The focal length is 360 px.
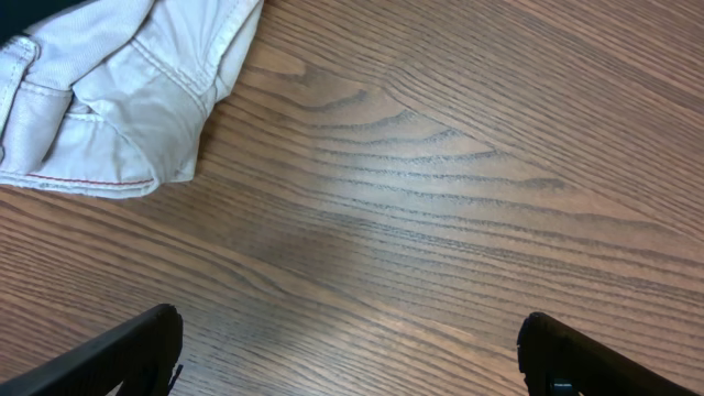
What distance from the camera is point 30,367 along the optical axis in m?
0.208

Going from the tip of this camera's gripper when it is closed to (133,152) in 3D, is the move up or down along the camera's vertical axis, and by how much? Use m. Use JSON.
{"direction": "up", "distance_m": 0.055}

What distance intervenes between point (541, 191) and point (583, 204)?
3.2cm

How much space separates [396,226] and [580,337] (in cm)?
15.5

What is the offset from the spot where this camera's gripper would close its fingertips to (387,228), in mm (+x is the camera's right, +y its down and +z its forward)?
(23, -15, 133)

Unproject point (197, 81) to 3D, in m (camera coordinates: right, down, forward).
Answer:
(-0.076, -0.057, 0.172)

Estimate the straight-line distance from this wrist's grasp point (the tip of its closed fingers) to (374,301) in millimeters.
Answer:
139

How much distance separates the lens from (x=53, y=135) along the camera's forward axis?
0.155 meters

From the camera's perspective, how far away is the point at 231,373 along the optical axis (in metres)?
0.221

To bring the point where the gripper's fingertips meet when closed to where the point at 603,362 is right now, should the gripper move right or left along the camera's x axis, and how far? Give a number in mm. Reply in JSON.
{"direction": "right", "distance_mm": 48}

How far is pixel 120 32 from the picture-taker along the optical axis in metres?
0.161

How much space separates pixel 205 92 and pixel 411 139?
123 millimetres

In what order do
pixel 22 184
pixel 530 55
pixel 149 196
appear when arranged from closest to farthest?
pixel 22 184
pixel 149 196
pixel 530 55

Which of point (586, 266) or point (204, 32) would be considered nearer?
point (204, 32)

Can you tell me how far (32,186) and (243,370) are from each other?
0.150 meters

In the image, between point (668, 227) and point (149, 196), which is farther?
point (668, 227)

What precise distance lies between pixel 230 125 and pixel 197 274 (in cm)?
9.2

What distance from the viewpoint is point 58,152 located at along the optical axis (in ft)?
0.528

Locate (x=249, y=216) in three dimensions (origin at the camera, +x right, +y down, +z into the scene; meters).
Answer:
(-0.064, 0.010, 0.218)

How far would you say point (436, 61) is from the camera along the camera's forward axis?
226 mm

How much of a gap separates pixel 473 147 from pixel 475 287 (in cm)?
9.2

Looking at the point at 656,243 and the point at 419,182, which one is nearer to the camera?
the point at 419,182

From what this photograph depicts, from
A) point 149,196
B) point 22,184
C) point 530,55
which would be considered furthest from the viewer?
point 530,55

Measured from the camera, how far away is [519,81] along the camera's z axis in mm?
233

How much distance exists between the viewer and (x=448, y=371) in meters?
0.238

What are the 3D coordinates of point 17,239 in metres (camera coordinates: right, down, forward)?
(-0.194, 0.023, 0.204)

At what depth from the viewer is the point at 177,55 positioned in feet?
0.553
